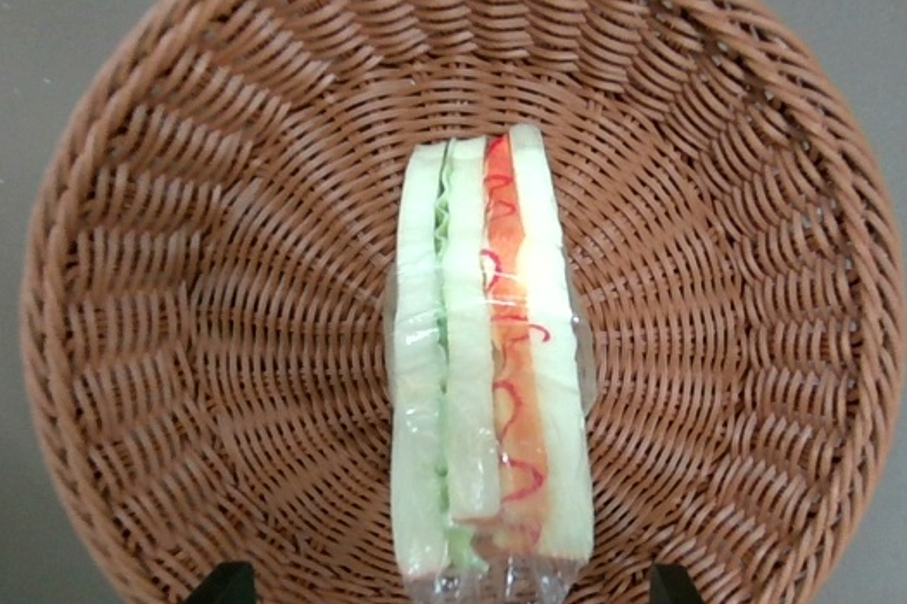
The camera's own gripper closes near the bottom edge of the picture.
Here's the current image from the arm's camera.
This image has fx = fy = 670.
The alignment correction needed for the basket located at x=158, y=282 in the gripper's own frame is 0.118 meters to the left and 0.067 meters up.
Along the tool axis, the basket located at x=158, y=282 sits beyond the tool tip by 0.099 meters.
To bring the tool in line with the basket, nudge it left.
